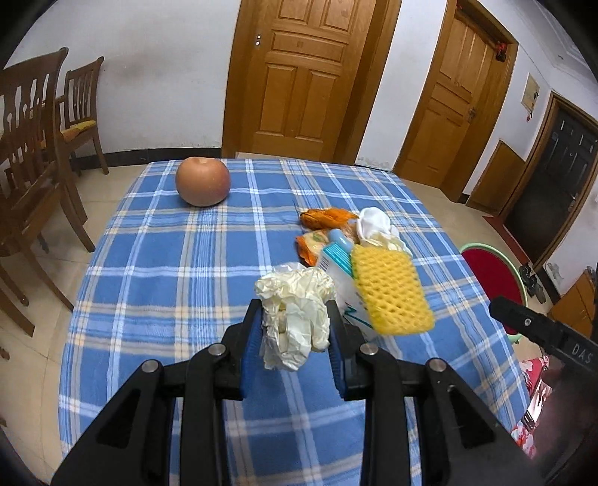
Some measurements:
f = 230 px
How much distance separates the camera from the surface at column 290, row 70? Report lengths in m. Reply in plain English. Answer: Relative to the camera, the surface at column 290, row 70 sits at a depth of 1.29 metres.
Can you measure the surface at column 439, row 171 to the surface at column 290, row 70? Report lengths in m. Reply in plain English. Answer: The 3D distance between the surface at column 439, row 171 and the surface at column 290, row 70 comes to 1.76 metres.
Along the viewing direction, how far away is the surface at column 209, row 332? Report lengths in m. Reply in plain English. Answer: Relative to the camera, the surface at column 209, row 332 sits at a depth of 0.18 metres.
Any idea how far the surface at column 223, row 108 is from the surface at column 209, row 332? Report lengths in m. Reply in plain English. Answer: The real-world distance between the surface at column 223, row 108 and the surface at column 209, row 332 is approximately 1.50 metres.
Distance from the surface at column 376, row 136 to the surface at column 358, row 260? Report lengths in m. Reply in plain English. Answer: The estimated distance from the surface at column 376, row 136 to the surface at column 358, row 260 is 1.65 metres.
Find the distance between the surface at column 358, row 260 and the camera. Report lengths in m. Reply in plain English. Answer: The estimated depth of the surface at column 358, row 260 from the camera is 0.19 metres.
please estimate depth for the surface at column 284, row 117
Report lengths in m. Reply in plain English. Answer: The z-distance from the camera to the surface at column 284, row 117 is 1.55 metres.
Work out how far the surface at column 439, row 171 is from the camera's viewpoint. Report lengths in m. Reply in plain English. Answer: The camera is separated from the surface at column 439, row 171 by 1.99 metres.
